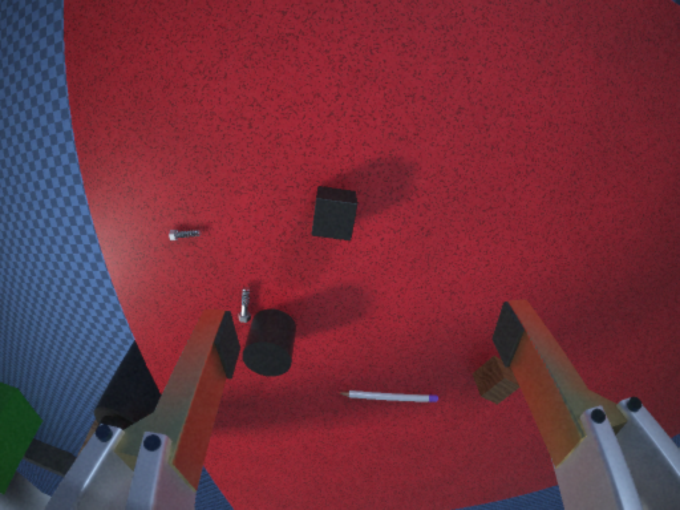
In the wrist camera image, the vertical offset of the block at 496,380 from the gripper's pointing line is 176 mm down.
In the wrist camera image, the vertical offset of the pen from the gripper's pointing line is 215 mm down.
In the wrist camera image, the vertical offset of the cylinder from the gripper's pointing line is 103 mm down.
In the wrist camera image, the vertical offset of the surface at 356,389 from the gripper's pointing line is 209 mm down.
